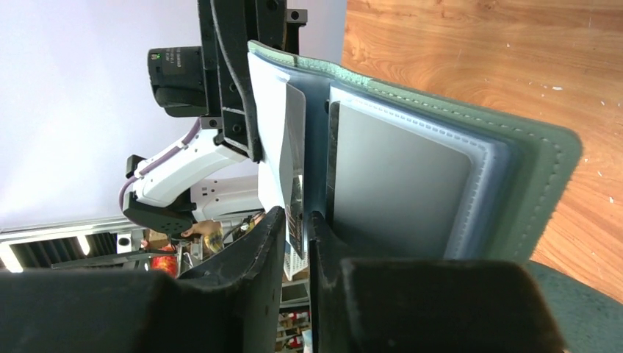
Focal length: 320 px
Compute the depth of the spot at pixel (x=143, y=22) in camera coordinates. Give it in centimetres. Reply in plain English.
The camera is separated from the spot at pixel (x=143, y=22) by 64.5cm.
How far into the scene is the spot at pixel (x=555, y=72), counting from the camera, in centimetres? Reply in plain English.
Seen from the camera, the spot at pixel (x=555, y=72) lies at a depth of 27.1cm.
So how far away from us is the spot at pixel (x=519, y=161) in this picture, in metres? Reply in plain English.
From where the picture was taken, the spot at pixel (x=519, y=161) is about 0.072m away.
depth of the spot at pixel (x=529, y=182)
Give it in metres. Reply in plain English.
The range from the camera to the spot at pixel (x=529, y=182) is 0.073m.
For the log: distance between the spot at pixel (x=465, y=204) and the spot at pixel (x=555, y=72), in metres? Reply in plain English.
A straight line from the spot at pixel (x=465, y=204) to the spot at pixel (x=555, y=72) would be 0.273m long.
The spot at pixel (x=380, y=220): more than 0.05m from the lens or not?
yes
